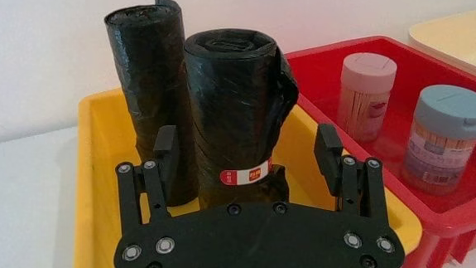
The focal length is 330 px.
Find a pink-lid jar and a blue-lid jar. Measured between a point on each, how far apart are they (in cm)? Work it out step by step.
Pink-lid jar: at (367, 95), depth ≈ 31.7 cm
Blue-lid jar: at (447, 136), depth ≈ 25.4 cm
Offset across the image ≈ 5.3 cm
Depth offset = 31.7 - 25.4 = 6.3 cm
Total distance = sqrt(offset across the image^2 + depth offset^2) = sqrt(5.3^2 + 6.3^2) = 8.2 cm
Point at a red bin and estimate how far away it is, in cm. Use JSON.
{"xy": [468, 223], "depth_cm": 18.9}
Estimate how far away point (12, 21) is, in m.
0.300
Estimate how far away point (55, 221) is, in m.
0.270
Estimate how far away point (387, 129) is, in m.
0.373
